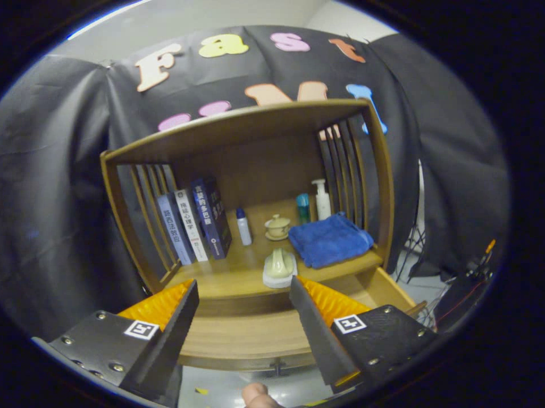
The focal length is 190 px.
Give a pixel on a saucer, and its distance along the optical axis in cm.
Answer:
[278, 238], 57.3 cm

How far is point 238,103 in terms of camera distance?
0.63 m

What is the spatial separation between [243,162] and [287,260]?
0.41 m

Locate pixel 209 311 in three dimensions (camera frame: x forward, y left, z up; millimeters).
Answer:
(407, 160, -339)

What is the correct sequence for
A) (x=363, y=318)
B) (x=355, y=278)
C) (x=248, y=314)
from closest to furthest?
1. (x=363, y=318)
2. (x=248, y=314)
3. (x=355, y=278)

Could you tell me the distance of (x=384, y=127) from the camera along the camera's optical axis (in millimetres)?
697

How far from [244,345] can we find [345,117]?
2.098 feet

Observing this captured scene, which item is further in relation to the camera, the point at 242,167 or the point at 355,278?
the point at 242,167

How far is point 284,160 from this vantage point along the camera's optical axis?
63.8cm

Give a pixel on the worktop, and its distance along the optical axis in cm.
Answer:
(222,277), 40.5 cm

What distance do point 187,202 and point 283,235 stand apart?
1.012ft

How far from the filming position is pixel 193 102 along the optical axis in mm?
614

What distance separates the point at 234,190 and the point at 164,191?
0.24 m

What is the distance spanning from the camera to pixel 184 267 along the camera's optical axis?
1.538 ft

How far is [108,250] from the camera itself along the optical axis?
0.50 m

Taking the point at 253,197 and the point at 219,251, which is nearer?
the point at 219,251

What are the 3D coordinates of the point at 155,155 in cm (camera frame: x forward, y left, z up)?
(38.4, 28.7, 14.5)

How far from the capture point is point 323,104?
0.926 ft

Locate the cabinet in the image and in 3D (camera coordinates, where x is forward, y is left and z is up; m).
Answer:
(244,153), at (0.621, 0.091, 0.204)

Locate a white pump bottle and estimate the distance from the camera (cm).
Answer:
[322, 199], 58.3 cm

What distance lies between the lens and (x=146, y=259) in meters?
0.32

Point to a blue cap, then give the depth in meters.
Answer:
(240, 213), 0.568 meters

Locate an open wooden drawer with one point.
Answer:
[239, 334]
